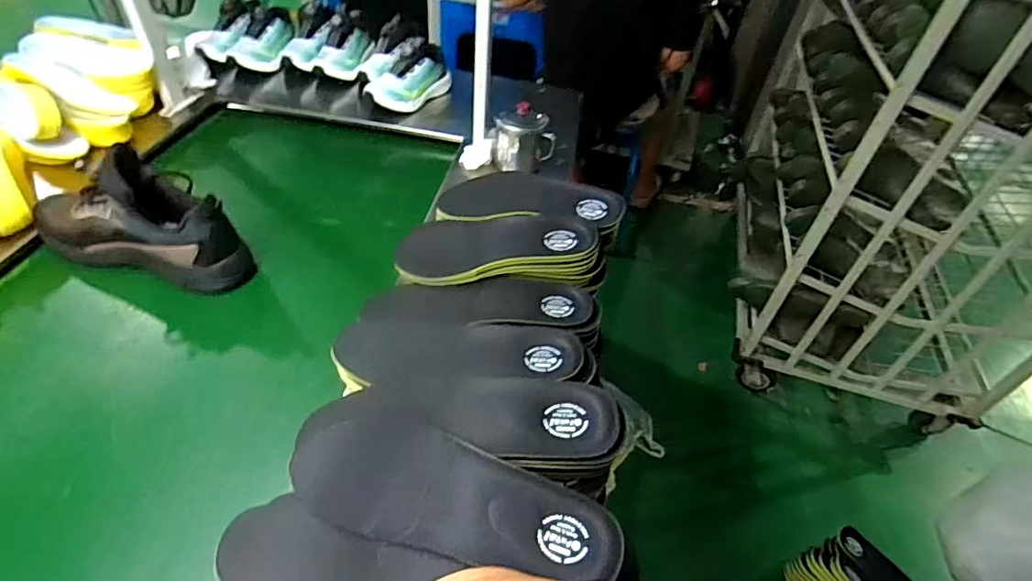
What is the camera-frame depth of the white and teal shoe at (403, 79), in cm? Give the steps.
Edge pixels: (372, 100), (442, 55)
Actual size across the view ~ 18.6 cm
Apparent size = sqrt((442 - 372)**2 + (100 - 55)**2) = 83 px
Focal length ~ 520 px
Distance = focal length * actual size / apparent size = 520 * 18.6 / 83 = 116.5 cm
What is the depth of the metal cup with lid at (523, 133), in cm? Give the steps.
Edge pixels: (523, 101), (523, 172)
Actual size across the view ~ 13.8 cm
Apparent size = 172 - 101 = 71 px
Distance = focal length * actual size / apparent size = 520 * 13.8 / 71 = 101.1 cm
